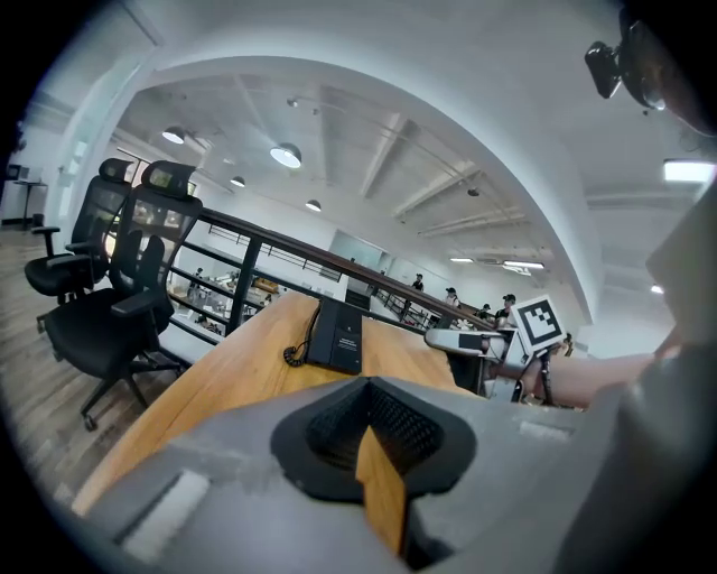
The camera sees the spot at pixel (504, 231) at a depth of 3.34 m.
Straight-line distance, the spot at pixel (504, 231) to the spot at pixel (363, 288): 4.52 m.
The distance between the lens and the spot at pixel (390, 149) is 2.83 m.
